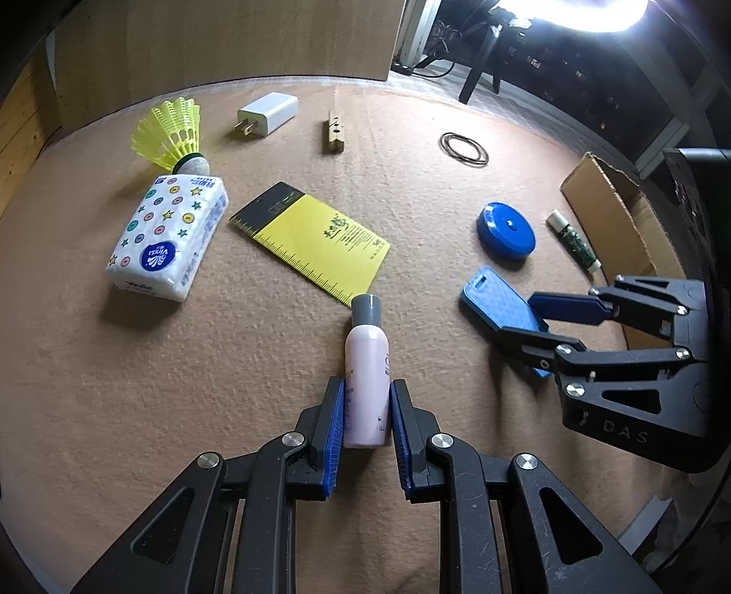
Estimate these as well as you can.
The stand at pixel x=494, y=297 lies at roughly 16.2 centimeters from the camera.
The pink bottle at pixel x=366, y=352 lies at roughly 11.8 centimeters from the camera.
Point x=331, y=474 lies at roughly 7.1 centimeters from the camera.
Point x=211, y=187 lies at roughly 13.5 centimeters from the camera.
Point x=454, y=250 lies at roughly 18.0 centimeters from the camera.
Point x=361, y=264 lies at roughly 16.0 centimeters from the camera.
